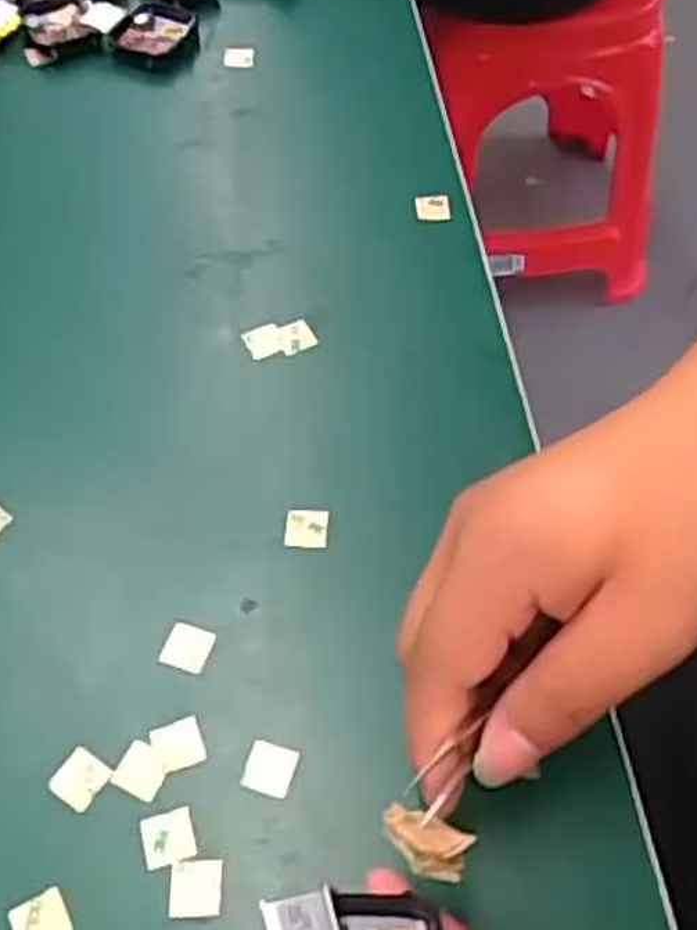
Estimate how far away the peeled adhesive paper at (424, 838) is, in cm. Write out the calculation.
Opposite edges: (384, 811), (474, 846)
Real size ≈ 2.6 cm
Size in the image = sqrt((474 - 384)^2 + (846 - 811)^2) = 97 px
Focal length ≈ 1020 px
Depth = focal length * real size / size in the image = 1020 * 2.6 / 97 = 27.3 cm
